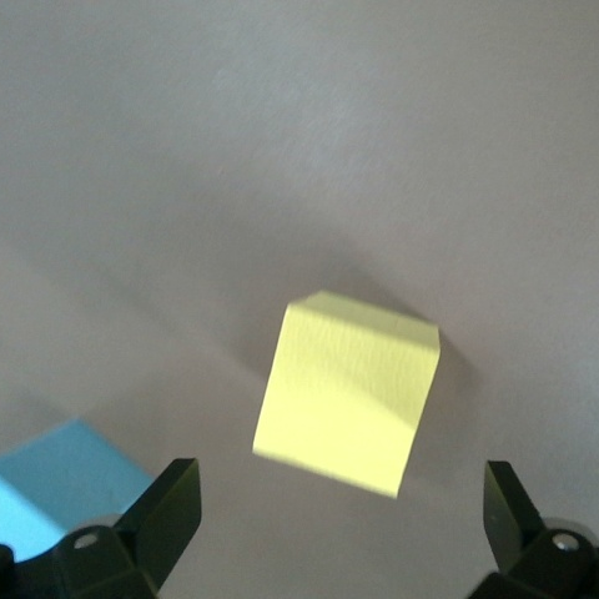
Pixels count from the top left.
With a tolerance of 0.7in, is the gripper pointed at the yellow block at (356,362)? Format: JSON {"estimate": false}
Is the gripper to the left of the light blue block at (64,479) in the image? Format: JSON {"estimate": false}
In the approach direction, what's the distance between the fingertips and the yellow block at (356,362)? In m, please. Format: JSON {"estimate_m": 0.023}
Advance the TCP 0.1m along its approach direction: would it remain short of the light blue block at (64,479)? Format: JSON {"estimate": false}
